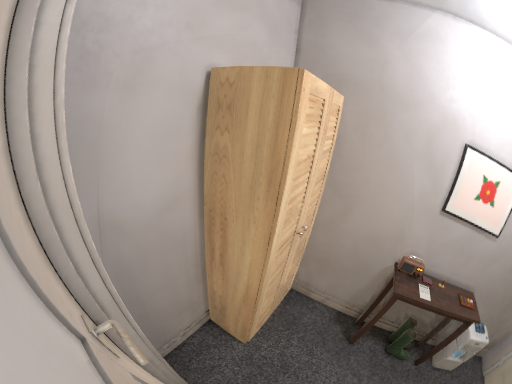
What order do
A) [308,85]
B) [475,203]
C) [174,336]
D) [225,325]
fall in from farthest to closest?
[225,325] → [174,336] → [475,203] → [308,85]

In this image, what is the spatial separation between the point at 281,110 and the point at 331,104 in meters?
0.41

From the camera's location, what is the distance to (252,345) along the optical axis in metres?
1.31

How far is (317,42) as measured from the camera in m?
1.10

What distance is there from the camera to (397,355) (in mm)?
1075

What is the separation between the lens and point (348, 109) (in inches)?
45.75

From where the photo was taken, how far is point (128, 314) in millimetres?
379

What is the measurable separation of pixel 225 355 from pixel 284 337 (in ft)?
1.70

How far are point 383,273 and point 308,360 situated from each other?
3.066 feet

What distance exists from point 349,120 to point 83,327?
150.5cm

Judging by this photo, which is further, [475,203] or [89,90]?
[475,203]

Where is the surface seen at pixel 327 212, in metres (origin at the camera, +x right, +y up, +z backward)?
(0.548, -0.157, -1.481)

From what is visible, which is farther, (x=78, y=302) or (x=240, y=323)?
(x=240, y=323)

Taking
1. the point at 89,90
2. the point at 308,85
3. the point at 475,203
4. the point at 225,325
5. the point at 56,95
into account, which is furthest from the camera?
the point at 225,325

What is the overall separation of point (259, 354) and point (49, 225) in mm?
1651

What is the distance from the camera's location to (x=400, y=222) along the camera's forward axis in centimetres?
116.2

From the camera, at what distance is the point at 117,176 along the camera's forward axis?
1.882 ft

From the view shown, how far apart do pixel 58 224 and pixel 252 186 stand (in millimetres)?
640

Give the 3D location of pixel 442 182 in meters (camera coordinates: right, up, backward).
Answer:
(1.208, 0.062, -0.916)

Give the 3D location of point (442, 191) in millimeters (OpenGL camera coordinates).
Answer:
(1223, 3, -928)

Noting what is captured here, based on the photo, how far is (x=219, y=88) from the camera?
2.339ft

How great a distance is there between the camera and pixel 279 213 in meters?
0.74

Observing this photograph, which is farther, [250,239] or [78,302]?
[250,239]
